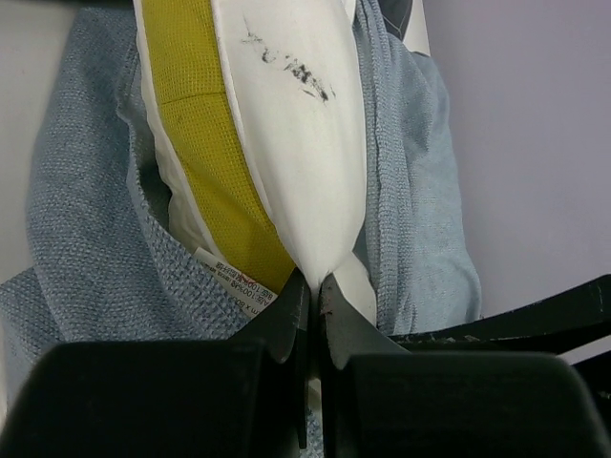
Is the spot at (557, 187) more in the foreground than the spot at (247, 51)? no
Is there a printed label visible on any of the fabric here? Yes, a small white one.
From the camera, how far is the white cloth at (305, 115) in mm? ~151 millimeters
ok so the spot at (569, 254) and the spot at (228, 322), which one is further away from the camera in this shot the spot at (569, 254)
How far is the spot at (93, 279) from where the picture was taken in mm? ~228 millimeters
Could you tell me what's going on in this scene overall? A black two-fingered gripper is pinching a white and yellow fabric item that has dark marks on its white part. Blue-grey fabric is bunched up around it, and a plain pale surface shows at the right.
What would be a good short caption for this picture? Black gripper pinching fabric
